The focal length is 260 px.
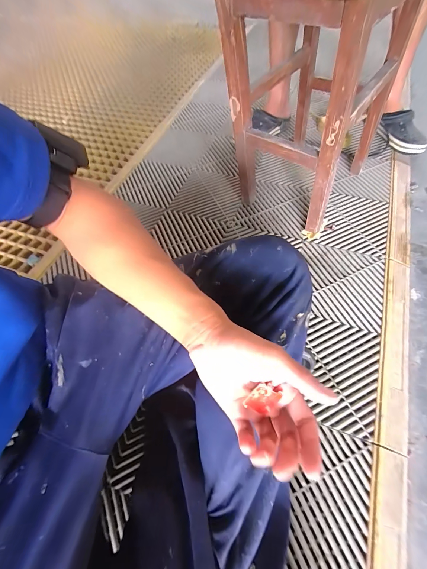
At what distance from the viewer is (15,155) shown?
0.229 metres

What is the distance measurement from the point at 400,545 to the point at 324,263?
49.4cm

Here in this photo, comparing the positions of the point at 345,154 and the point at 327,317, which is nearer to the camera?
the point at 327,317

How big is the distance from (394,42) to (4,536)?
3.153 ft

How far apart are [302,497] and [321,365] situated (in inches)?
8.15

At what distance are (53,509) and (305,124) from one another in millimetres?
933

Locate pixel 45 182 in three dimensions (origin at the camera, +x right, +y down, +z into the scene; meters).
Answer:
(-0.159, -0.099, 0.258)

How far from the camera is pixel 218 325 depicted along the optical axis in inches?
9.93

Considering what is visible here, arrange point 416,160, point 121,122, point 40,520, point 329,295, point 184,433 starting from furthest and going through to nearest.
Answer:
point 121,122, point 416,160, point 329,295, point 184,433, point 40,520

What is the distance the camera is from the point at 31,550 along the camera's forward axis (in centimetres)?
25.6

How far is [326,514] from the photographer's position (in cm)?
38.7

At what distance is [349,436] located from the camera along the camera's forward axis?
42.8cm

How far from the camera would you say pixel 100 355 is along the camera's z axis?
33.5 cm

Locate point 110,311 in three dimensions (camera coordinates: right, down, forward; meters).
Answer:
(-0.138, 0.036, 0.367)

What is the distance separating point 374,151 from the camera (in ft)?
2.549

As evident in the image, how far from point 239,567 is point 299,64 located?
2.938 feet

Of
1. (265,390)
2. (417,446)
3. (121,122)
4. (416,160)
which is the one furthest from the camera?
(121,122)

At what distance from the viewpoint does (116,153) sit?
0.997m

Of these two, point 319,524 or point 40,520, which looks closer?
point 40,520

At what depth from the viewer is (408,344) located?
497 millimetres

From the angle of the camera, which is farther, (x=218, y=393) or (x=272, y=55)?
(x=272, y=55)

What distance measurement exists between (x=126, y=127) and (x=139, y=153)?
0.224 meters

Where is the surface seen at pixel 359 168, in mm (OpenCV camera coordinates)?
(439, -346, 717)
